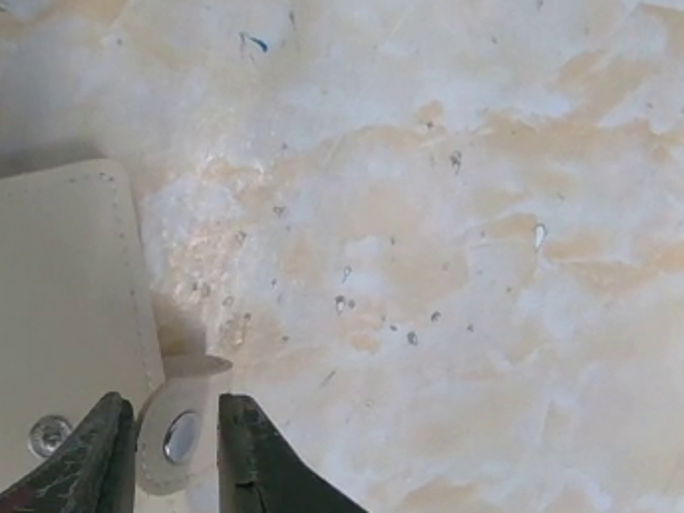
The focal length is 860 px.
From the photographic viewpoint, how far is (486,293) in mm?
216

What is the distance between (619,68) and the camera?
21.6 cm

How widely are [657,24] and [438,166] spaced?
0.206 feet

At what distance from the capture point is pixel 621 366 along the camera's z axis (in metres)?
0.237

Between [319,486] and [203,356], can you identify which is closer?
[319,486]

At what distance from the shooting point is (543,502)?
23.8cm

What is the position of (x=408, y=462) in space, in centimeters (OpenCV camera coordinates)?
(1.6, 5.2, 21.9)

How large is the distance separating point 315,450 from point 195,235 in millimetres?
62

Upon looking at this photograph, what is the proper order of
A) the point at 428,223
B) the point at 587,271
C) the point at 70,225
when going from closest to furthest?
the point at 70,225, the point at 428,223, the point at 587,271

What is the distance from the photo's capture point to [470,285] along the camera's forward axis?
0.214m

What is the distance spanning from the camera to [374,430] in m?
0.213

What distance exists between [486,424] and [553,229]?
0.169 ft

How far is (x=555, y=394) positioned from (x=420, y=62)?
9.3cm

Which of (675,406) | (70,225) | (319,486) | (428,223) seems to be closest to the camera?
(319,486)

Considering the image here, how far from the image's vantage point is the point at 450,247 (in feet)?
0.687

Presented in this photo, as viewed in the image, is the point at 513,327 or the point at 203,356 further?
the point at 513,327

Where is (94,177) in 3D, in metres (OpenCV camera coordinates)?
(-0.048, -0.015, 0.161)

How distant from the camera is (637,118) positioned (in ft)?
0.725

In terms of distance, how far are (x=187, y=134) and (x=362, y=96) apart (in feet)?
0.131

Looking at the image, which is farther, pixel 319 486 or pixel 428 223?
pixel 428 223

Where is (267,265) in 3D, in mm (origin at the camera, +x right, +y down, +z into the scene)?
(-17, 2, 193)

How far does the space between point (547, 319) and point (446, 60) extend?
7.0 centimetres

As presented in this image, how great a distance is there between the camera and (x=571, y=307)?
22.6 cm
